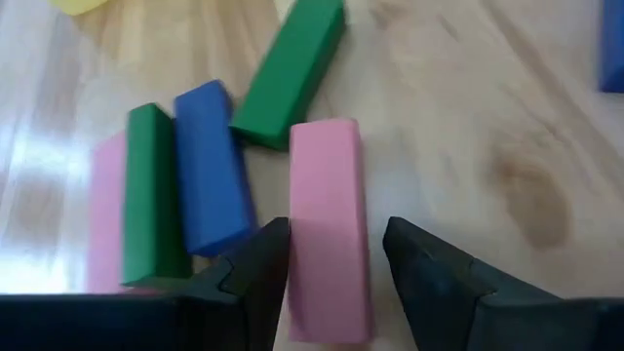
Query: In the camera image, which side of the gripper is the green block at (289, 76) on: left or right?
a) left
b) right
Result: a)
Query: Is the pink block at (328, 273) past the 3 centimetres mark from the gripper's fingertips when measured in a straight line?
a) Yes
b) No
Result: b)
Query: Using the pink block at (328, 273) as the anchor, which vertical direction in the image is the green block at (289, 76)? Pick up or down.
a) up
b) down
Result: a)
